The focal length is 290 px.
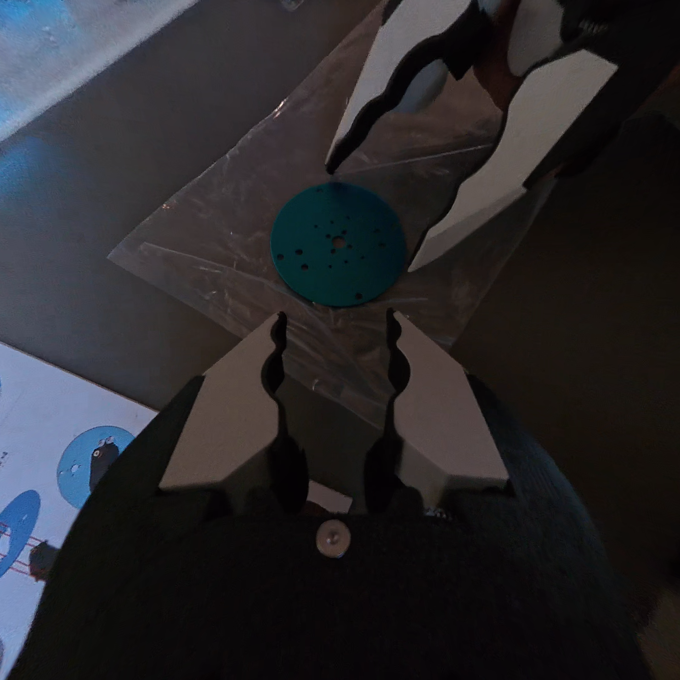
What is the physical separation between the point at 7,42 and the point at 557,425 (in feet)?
1.312

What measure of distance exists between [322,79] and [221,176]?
0.318 ft

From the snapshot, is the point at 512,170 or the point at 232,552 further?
the point at 512,170

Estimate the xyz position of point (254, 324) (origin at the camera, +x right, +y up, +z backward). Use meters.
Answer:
(-0.048, 0.008, -0.159)

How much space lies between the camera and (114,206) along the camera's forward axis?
16.6 centimetres

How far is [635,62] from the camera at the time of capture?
0.095m

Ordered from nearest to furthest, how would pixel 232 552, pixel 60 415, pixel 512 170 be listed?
pixel 232 552 < pixel 512 170 < pixel 60 415

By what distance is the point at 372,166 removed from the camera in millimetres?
181

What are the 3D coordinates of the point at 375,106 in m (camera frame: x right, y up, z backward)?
(0.018, 0.118, -0.144)

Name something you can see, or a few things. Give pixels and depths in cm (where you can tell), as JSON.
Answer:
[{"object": "bench", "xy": [110, 147], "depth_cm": 17.2}, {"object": "teal perforated disc", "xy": [337, 244], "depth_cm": 17.0}, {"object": "clear plastic bag", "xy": [221, 234]}]

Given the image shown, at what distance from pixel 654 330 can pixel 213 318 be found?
260 millimetres

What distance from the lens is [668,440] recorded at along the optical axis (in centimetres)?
16.1

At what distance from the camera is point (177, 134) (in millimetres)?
176

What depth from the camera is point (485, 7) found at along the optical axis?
12.2cm

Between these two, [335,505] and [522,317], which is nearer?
[335,505]

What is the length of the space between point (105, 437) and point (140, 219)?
12.0cm

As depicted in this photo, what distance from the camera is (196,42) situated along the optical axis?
0.618ft

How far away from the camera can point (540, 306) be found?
0.561 feet
